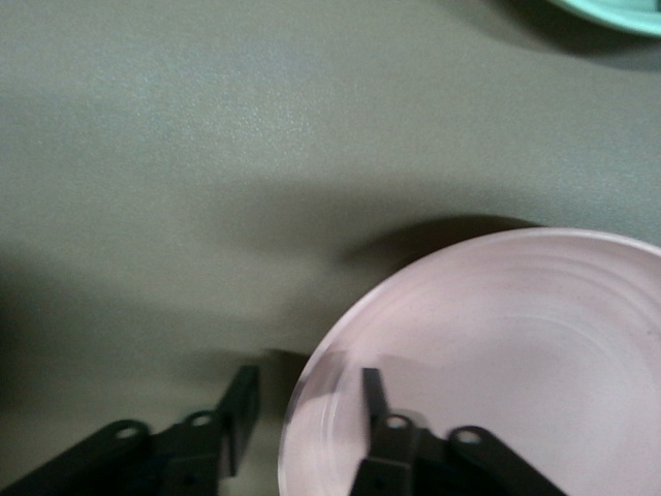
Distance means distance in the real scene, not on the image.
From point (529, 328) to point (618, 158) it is 0.075 m.
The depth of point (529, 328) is 0.168 m.
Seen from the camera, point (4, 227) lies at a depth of 0.160 m.
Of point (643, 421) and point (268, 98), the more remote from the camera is point (643, 421).
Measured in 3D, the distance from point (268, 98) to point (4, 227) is 0.119 m.
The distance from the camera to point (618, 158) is 0.155 m.
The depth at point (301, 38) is 0.146 m.
